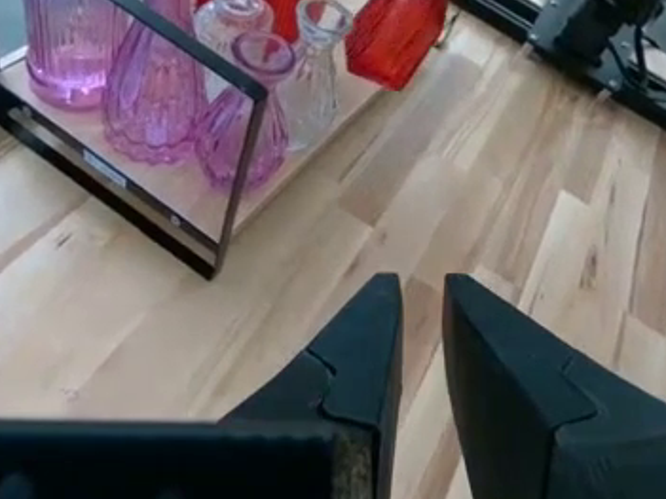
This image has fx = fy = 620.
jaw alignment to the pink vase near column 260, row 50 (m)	0.07 to the left, 0.01 up
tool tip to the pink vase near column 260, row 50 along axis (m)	0.26
